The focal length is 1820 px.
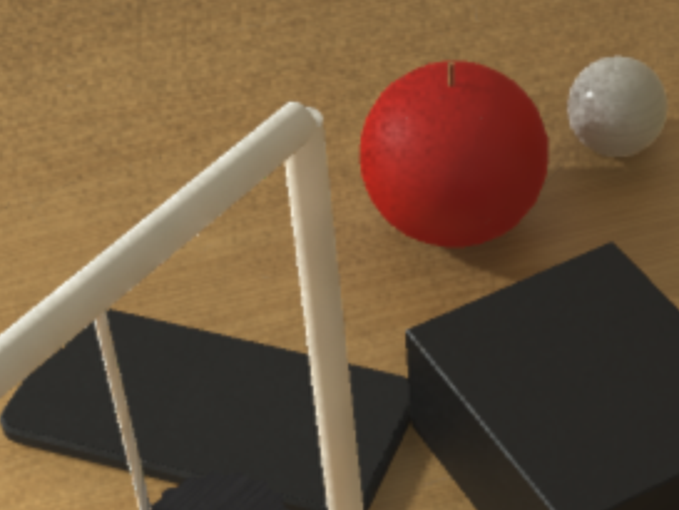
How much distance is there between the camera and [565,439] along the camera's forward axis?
23.51 inches

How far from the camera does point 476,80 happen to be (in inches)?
28.13

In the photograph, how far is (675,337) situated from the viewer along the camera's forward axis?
24.72 inches

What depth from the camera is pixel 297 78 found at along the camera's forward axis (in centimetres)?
84.0

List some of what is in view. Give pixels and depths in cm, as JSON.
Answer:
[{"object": "ball", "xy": [618, 105], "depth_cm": 75.2}]

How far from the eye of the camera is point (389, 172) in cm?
71.1
